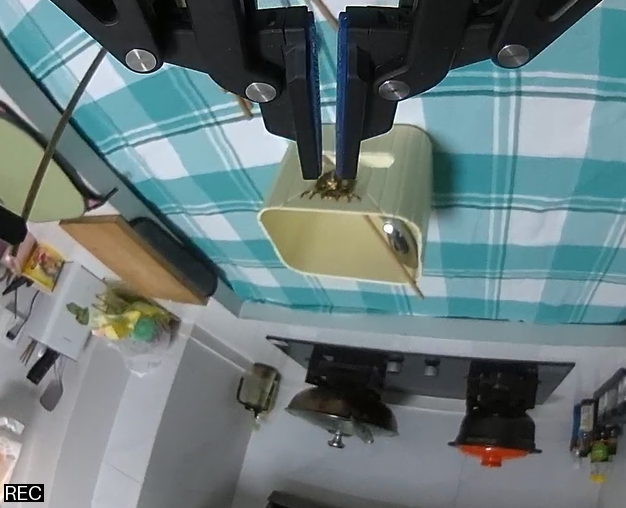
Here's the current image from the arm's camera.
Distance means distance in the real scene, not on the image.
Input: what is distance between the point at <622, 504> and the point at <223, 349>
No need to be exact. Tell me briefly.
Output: The distance is about 128 centimetres.
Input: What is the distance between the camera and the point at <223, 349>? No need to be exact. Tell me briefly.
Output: I'd say 120 centimetres.
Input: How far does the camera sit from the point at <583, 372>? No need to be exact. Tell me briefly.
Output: Roughly 69 centimetres from the viewpoint.
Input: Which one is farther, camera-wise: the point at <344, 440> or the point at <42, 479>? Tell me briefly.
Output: The point at <344, 440> sits farther back.
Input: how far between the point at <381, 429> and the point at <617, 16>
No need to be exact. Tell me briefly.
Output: approx 97 centimetres
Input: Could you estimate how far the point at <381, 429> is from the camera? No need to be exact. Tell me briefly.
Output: It's roughly 91 centimetres from the lens.
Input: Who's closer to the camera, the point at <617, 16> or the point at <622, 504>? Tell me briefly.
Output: The point at <617, 16> is nearer the lens.
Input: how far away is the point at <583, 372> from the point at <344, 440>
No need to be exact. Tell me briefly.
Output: Roughly 81 centimetres.
